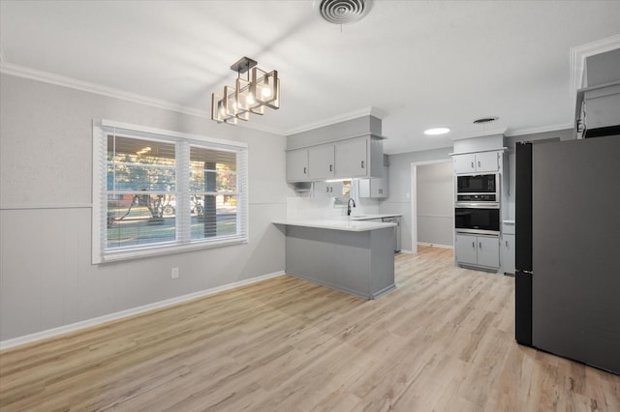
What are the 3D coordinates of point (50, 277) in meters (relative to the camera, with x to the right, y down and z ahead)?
(-2.50, 0.69, 2.63)

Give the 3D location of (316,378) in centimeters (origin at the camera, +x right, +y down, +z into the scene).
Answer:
(5, 128, 202)

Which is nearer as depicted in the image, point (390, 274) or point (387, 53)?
point (387, 53)

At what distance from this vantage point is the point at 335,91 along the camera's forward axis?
118 inches

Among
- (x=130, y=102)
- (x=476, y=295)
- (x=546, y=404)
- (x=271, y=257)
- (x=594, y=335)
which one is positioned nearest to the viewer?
(x=546, y=404)

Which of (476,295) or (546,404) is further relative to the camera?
(476,295)

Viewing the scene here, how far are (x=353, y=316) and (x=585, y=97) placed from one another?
9.32 feet

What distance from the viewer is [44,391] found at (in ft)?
6.30

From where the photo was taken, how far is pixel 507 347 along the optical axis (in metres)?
2.42

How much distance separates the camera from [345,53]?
2240 mm

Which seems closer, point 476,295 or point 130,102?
point 130,102

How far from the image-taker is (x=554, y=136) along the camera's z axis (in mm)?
4543

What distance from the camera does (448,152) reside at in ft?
19.5

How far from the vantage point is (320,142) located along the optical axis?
13.7 feet

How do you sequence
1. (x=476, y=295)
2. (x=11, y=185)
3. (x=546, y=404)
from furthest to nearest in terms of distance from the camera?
(x=476, y=295), (x=11, y=185), (x=546, y=404)

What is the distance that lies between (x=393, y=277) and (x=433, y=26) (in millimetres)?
3103

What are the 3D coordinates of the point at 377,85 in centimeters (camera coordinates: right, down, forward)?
(70, -126, 286)

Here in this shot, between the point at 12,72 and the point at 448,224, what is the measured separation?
815 centimetres

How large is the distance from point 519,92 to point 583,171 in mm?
1384

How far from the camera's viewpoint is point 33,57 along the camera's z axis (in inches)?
90.7

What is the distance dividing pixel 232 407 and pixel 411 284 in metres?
3.13

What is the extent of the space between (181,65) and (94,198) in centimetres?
167

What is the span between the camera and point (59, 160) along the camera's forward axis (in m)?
2.68
